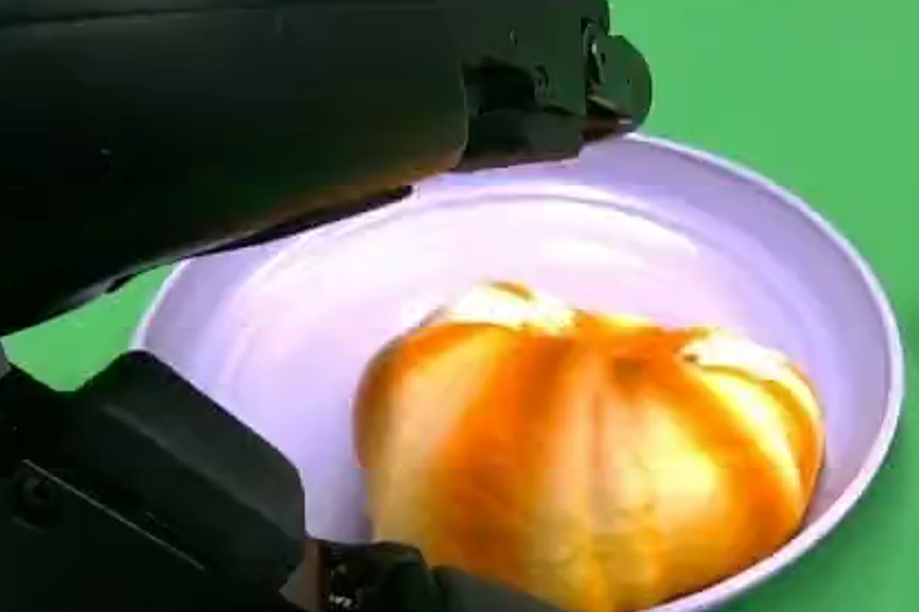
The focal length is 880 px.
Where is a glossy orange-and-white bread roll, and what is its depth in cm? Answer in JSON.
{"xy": [597, 462], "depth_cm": 17.1}
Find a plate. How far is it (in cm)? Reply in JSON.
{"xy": [657, 230], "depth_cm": 28.4}
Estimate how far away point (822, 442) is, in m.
0.202
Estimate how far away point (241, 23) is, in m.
0.068
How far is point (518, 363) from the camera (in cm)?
18.2
